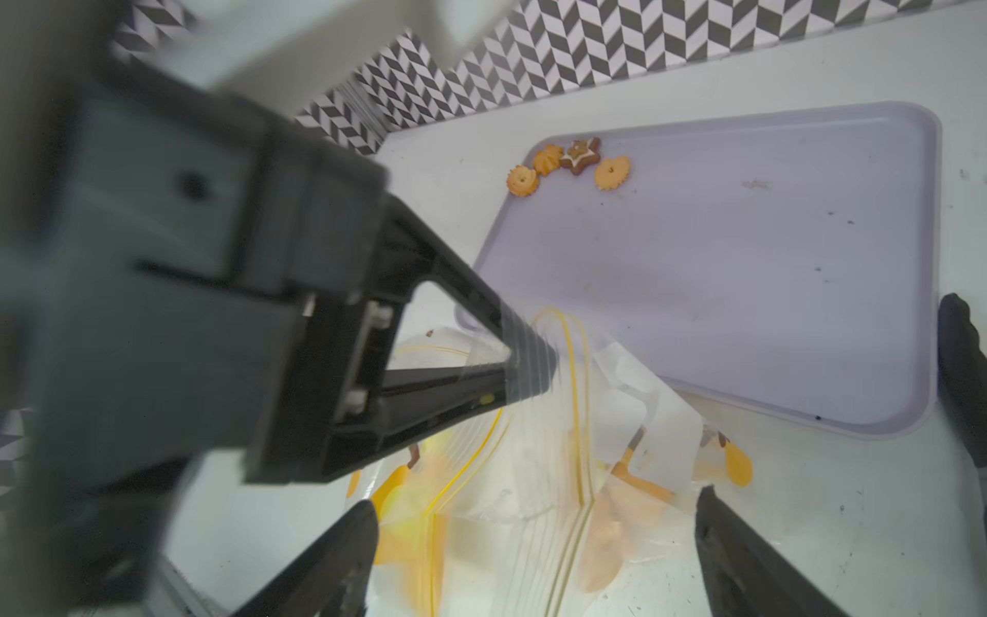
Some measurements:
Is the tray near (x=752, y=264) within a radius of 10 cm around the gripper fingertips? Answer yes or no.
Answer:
No
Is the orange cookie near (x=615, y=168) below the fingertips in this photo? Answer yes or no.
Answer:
No
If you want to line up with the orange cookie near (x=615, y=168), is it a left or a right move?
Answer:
Right
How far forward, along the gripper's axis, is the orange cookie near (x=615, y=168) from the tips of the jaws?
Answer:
About 34.4 cm
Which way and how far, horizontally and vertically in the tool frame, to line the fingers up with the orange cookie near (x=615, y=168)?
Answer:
12.0 cm right and 5.3 cm up
